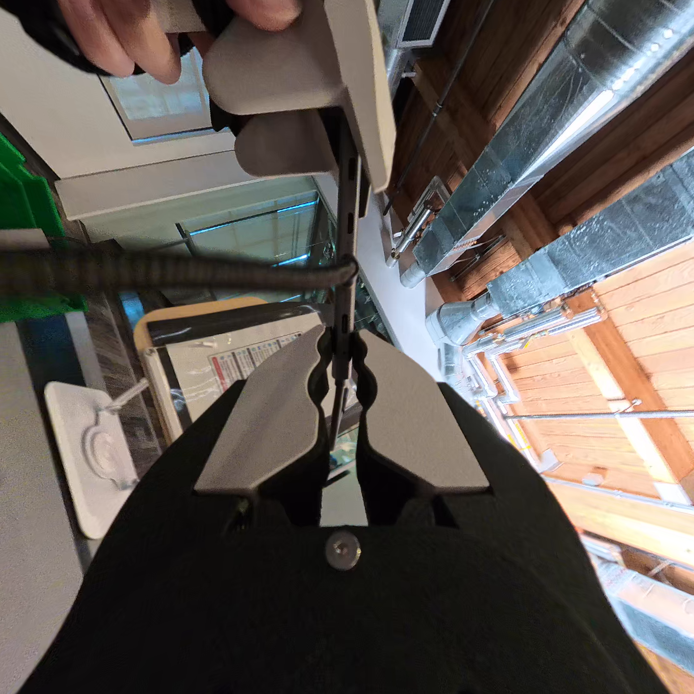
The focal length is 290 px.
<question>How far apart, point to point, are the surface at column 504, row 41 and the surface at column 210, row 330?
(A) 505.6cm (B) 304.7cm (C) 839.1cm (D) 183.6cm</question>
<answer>B</answer>
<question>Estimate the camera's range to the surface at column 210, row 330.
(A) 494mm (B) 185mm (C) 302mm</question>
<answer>A</answer>
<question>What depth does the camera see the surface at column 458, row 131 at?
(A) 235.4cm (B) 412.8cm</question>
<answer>A</answer>
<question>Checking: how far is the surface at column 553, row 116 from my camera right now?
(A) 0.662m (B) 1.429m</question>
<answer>B</answer>
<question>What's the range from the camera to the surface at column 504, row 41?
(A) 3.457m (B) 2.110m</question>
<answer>B</answer>
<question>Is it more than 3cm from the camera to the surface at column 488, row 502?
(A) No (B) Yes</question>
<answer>B</answer>
